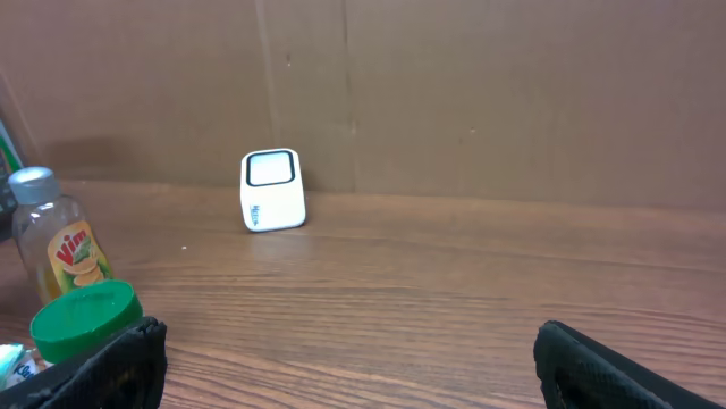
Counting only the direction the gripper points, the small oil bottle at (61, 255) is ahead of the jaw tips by two hundred eleven millimetres.
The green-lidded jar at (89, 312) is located two hundred sixty-nine millimetres from the end effector's fingertips.
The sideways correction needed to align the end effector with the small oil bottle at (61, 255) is two hundred seventy-five millimetres to the left.
